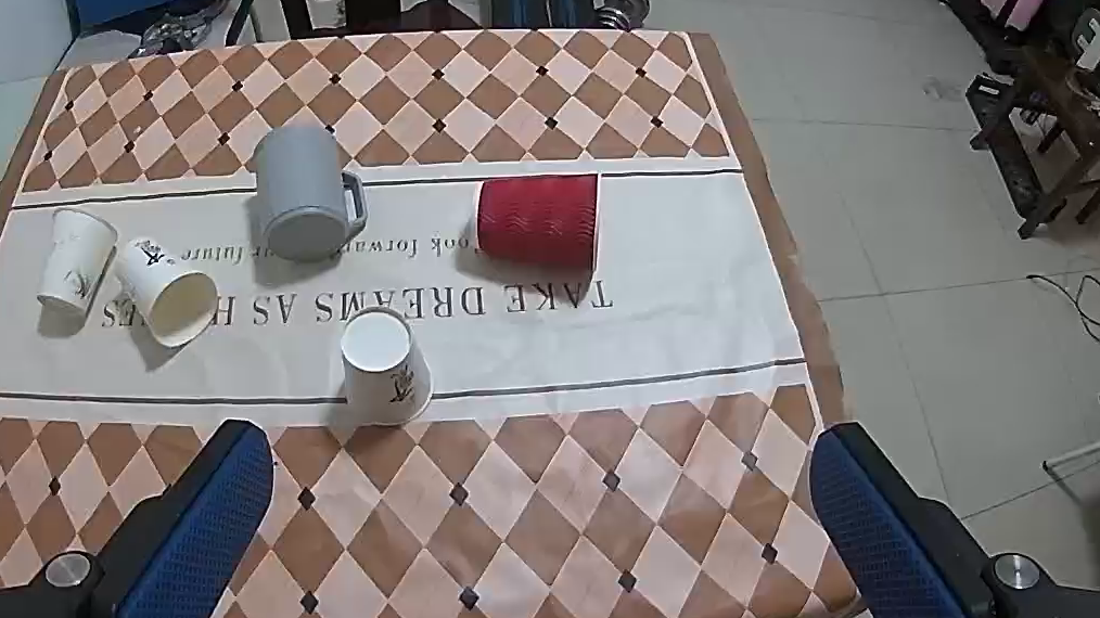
**Question:** Which side of the white paper cup at pixel x=74, y=270, left or right, should a spoon go if it must sit between the white paper cup at pixel x=74, y=270 and the grey mug in the picture?
Options: right | left
**Answer:** right

**Question:** After releasing the red ribbed cup at pixel x=537, y=216, which way in the camera image should the wrist move to get to the grey mug, right or left?
Options: right | left
**Answer:** left

**Question:** Once the image is turned upside down by a half-turn rotation, is the red ribbed cup at pixel x=537, y=216 on the right or left of the white paper cup at pixel x=74, y=270?
Options: left | right
**Answer:** left

